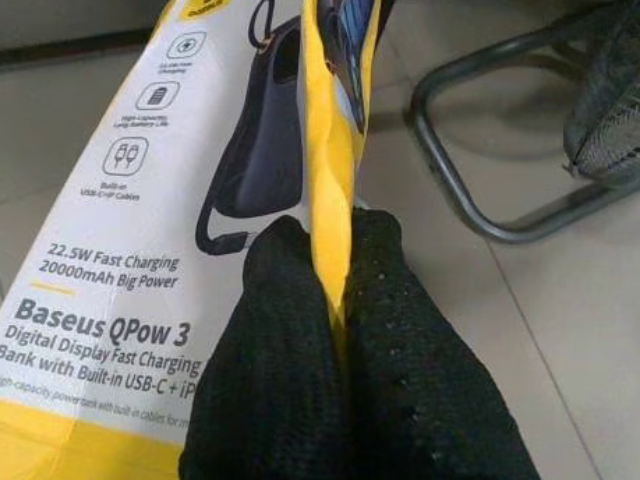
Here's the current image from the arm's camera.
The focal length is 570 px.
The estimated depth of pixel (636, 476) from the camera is 68 cm.
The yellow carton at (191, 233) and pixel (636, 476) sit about 72 cm from each other.
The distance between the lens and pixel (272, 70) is 15 cm.
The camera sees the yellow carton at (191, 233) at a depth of 14 cm.
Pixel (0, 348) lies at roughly 14 cm from the camera.
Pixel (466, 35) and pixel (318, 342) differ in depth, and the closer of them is pixel (318, 342).
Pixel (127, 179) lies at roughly 16 cm from the camera.
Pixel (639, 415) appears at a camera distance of 69 cm.
